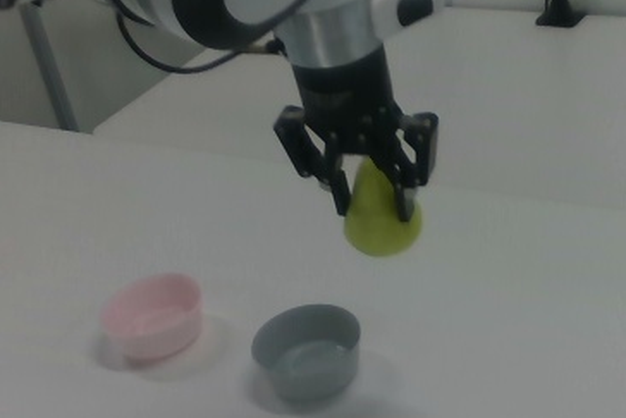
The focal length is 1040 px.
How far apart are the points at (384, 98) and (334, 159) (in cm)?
7.9
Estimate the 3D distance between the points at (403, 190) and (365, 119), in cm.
7.9
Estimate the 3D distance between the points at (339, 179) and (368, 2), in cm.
19.6
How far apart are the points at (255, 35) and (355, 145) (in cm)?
18.3
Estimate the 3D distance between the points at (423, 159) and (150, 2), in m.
0.27
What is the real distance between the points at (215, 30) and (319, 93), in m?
0.14
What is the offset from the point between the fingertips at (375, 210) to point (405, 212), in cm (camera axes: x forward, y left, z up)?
-2.3, -2.6, -0.2
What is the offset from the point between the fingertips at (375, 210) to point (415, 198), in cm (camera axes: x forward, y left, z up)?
-2.1, -3.5, 1.0
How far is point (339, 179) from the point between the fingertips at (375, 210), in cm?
4.3
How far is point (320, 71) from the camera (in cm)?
79.6
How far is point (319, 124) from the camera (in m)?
0.86
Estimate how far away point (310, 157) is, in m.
0.91
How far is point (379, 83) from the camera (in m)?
0.81
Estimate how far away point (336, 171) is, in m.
0.91
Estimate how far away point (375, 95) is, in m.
0.82
